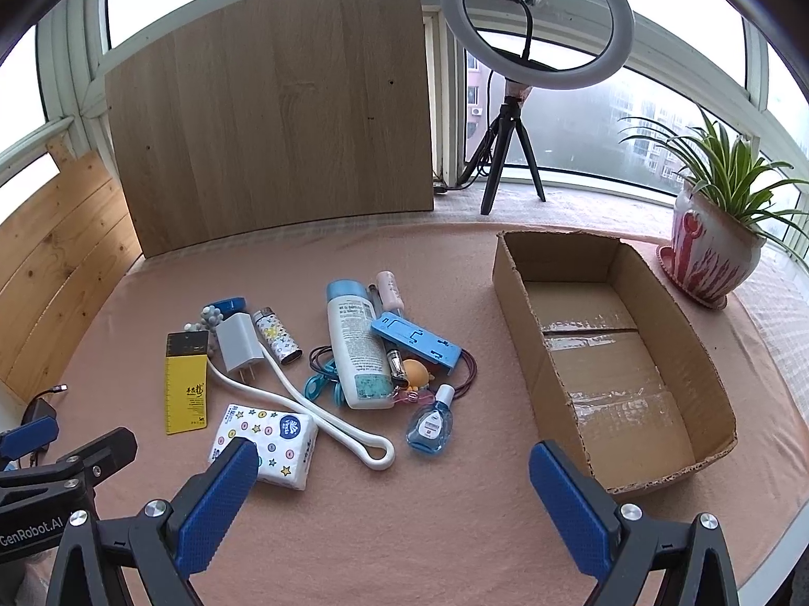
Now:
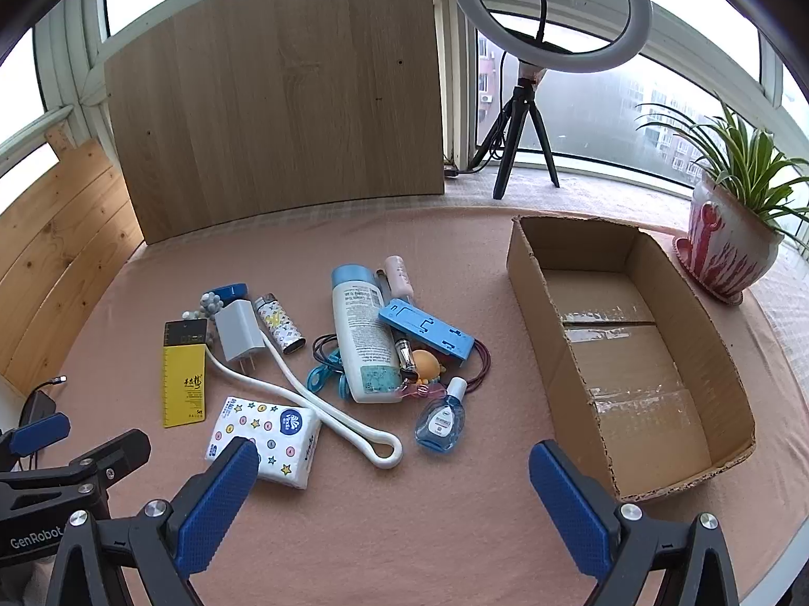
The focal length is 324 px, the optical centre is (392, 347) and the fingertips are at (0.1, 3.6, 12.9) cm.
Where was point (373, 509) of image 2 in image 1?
[369, 507]
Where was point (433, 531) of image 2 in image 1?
[425, 527]
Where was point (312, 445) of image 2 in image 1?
[310, 448]
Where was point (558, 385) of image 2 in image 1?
[540, 389]
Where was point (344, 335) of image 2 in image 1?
[338, 346]
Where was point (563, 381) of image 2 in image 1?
[544, 386]
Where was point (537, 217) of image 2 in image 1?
[521, 232]
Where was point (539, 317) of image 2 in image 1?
[522, 327]
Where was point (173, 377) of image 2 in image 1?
[176, 386]
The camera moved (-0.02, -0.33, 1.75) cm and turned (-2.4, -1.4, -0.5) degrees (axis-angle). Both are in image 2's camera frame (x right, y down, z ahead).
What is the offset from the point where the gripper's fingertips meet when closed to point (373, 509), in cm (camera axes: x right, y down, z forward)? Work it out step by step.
Match in image 1: (369, 507)
Lens distortion: small
Corrected for the turn = (369, 507) rotated by (2.4, 1.4, 0.5) degrees = (376, 490)
Disparity in y = 490 - 509 = -19 px
Pixels from centre = 490 - 347 = 143 px
Depth = (focal length × move down - pixels from centre × move ahead) / disparity = (324 × (-0.33) - 143 × 1.75) / (-19) = (-106.92 - 250.25) / (-19) = -357.17 / (-19) = 18.8 cm
Right of the camera ≈ -1.2 cm
Down from the camera ≈ 10.3 cm
Offset = (right, down, depth) - fingertips = (-1.2, 10.3, 18.8) - (0.1, 3.6, 12.9) = (-1.3, 6.7, 5.9) cm
If I closed now, would that point be between the fingertips? no
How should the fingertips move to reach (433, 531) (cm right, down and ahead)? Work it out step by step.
Match in image 1: (425, 527)
Lens distortion: large, but it mostly cancels out here
Corrected for the turn = (425, 527) rotated by (2.4, 1.4, 0.5) degrees = (431, 510)
Disparity in y = 510 - 531 = -21 px
Pixels from centre = 510 - 347 = 163 px
Depth = (focal length × move down - pixels from centre × move ahead) / disparity = (324 × (-0.33) - 163 × 1.75) / (-21) = (-106.92 - 285.25) / (-21) = -392.17 / (-21) = 18.7 cm
Right of the camera ≈ 2.7 cm
Down from the camera ≈ 12.1 cm
Offset = (right, down, depth) - fingertips = (2.7, 12.1, 18.7) - (0.1, 3.6, 12.9) = (2.6, 8.5, 5.8) cm
If I closed now, would that point be between the fingertips? no
